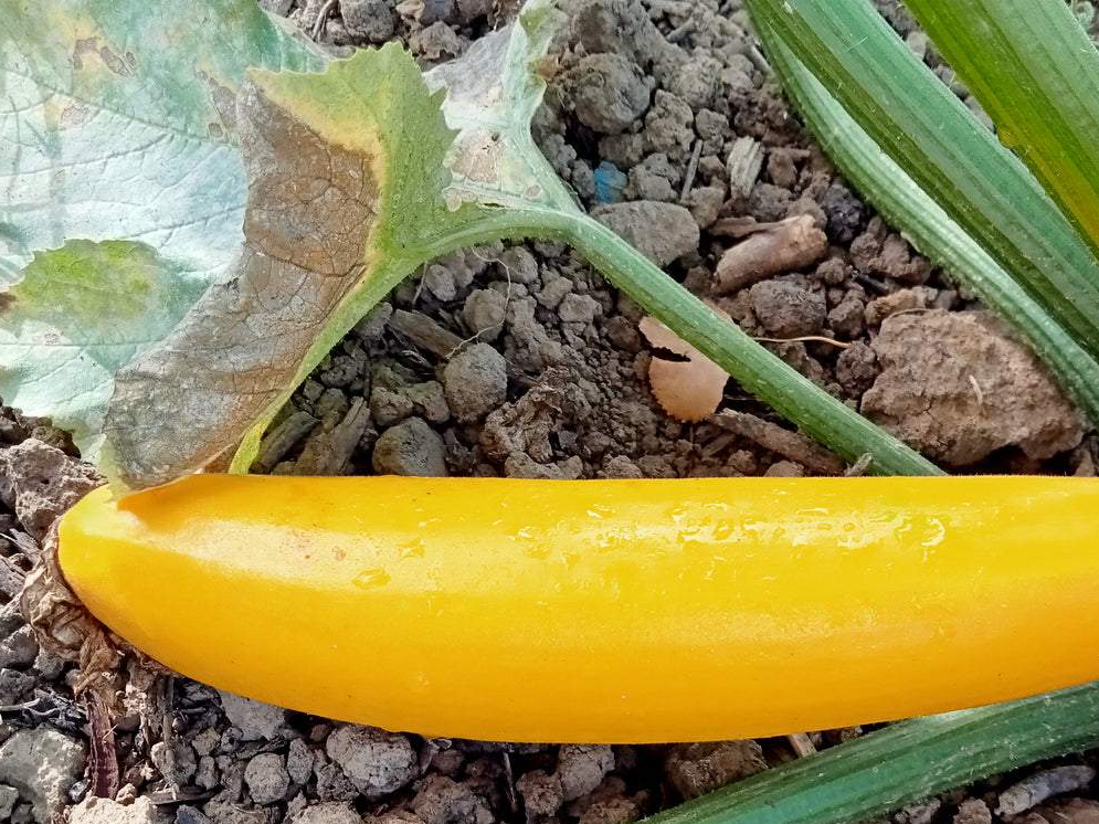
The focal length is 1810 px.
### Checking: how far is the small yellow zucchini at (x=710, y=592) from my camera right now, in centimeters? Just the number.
29.5

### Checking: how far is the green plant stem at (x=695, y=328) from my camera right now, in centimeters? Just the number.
36.6

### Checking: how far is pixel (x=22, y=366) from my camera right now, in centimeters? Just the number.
31.5

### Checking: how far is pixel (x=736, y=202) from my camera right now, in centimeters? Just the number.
42.6

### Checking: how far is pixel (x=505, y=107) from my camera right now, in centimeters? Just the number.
35.9

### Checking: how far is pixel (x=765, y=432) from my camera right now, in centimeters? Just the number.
39.9

